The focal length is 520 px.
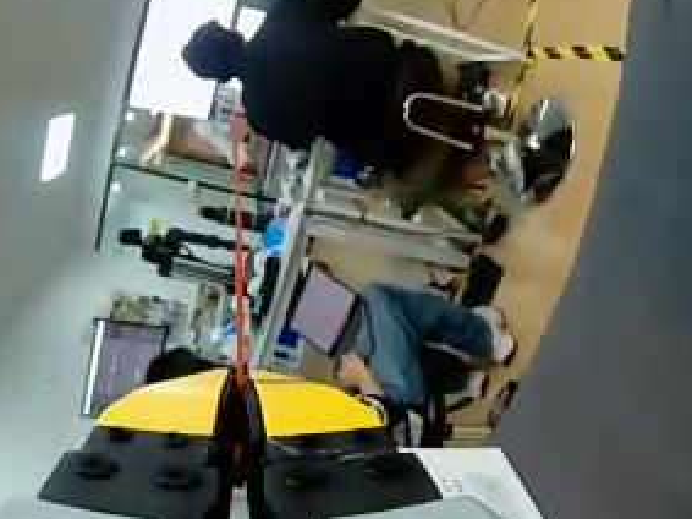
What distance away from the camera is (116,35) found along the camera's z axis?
4543 mm

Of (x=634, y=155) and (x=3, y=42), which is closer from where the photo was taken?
(x=634, y=155)

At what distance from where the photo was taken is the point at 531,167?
166.1 cm

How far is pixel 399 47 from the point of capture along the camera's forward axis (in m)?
1.37

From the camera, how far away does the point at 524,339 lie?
5.297ft

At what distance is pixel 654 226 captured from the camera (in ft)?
0.97

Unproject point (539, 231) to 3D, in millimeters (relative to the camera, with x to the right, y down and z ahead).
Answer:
(651, -68, 1651)

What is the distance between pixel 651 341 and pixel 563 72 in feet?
5.15

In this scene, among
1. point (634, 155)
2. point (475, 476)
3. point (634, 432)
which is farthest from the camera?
point (475, 476)

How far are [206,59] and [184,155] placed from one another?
14.274 ft

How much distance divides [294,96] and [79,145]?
13.515ft

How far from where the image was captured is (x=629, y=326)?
0.30 m

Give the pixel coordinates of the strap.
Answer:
[240,321]

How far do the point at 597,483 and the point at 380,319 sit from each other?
3.859 feet

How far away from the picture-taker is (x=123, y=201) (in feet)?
18.26

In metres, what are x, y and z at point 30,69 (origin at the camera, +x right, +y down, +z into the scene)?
(-2.253, -1.308, 3.015)

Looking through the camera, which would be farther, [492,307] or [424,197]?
[492,307]

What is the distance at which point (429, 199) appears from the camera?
1722mm
